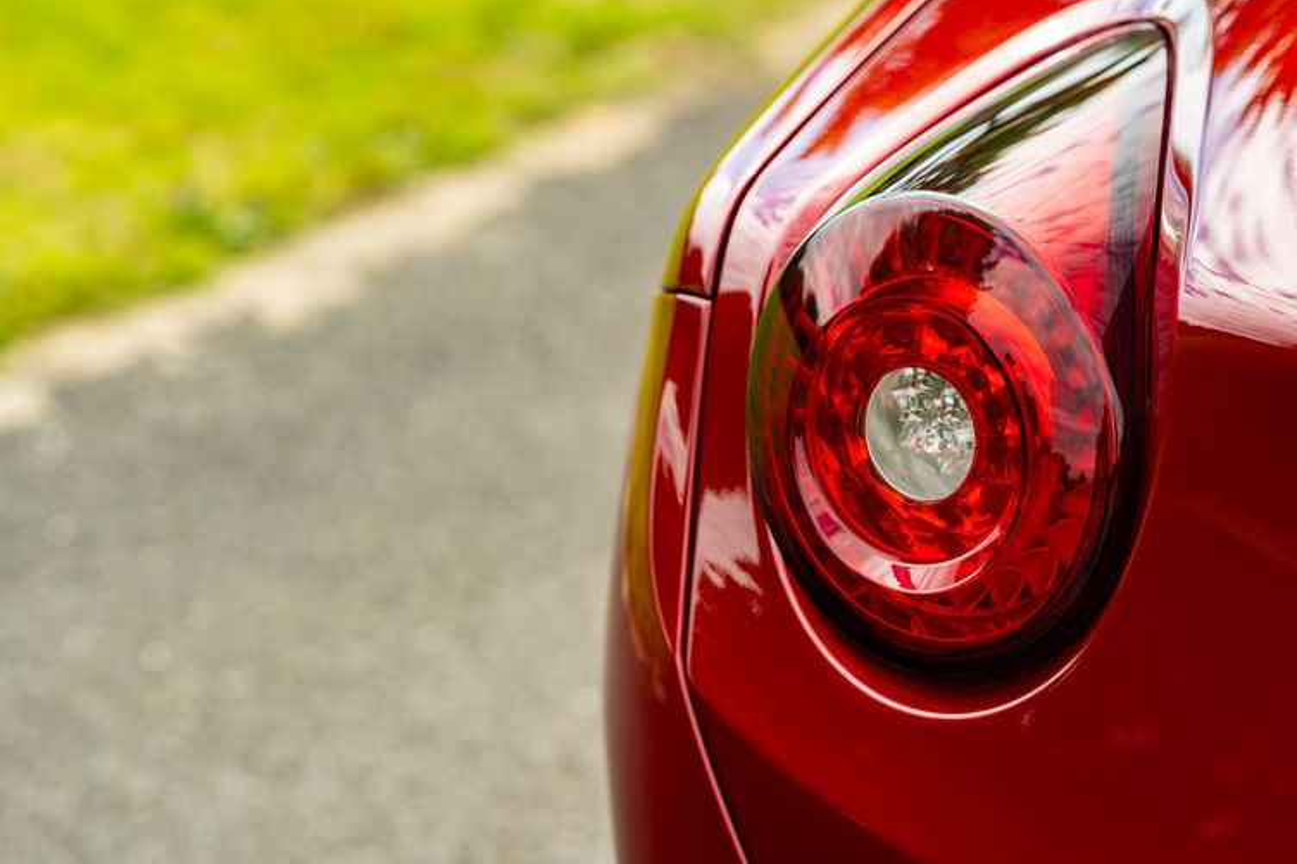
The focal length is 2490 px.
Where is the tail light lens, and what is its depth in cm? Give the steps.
Location: (971, 369)
Endpoints: (878, 649), (1090, 43)
Size in the image = sqrt((1090 - 878)^2 + (649 - 43)^2) = 642 px
Physical size ≈ 27.2 cm
Distance from the camera = focal length * physical size / size in the image = 2490 * 27.2 / 642 = 105.5 cm
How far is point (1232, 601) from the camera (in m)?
0.968
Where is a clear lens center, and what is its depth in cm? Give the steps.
Location: (920, 433)
Endpoints: (899, 369), (940, 499)
Size in the image = sqrt((940 - 899)^2 + (499 - 369)^2) = 136 px
Physical size ≈ 5.8 cm
Distance from the camera = focal length * physical size / size in the image = 2490 * 5.8 / 136 = 106.2 cm
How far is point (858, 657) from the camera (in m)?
1.077
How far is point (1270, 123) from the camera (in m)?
1.036
